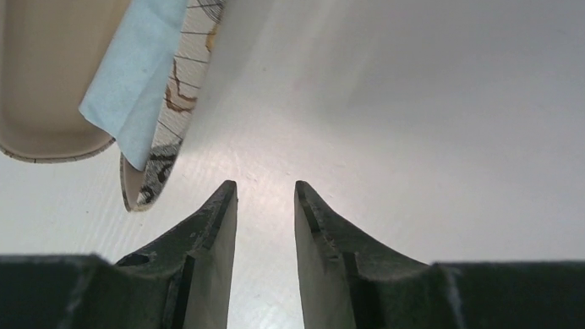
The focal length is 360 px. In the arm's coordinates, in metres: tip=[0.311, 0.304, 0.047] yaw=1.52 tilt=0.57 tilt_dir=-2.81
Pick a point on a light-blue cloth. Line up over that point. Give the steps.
Light-blue cloth: at (148, 18)
Where the gripper would land: (283, 150)
Offset right in the picture: about -0.053 m
Offset up in the picture: about 0.064 m
Picture right, in the arm's axes = (cos(yaw), sin(yaw)) = (cos(1.52), sin(1.52)) = (0.051, 0.999)
Picture up, in the arm's axes = (-sin(yaw), cos(yaw)) = (-0.999, 0.051)
Move = offset right * picture right + offset up * picture up = -0.053 * (0.051, 0.999) + 0.064 * (-0.999, 0.051) = (-0.067, -0.050) m
Target = tip + move = (0.311, 0.304) + (-0.067, -0.050) = (0.244, 0.254) m
Distance to move = sqrt((-0.067)^2 + (-0.050)^2) = 0.084 m
Already lined up (within 0.02 m)? 0.084 >= 0.02, so no
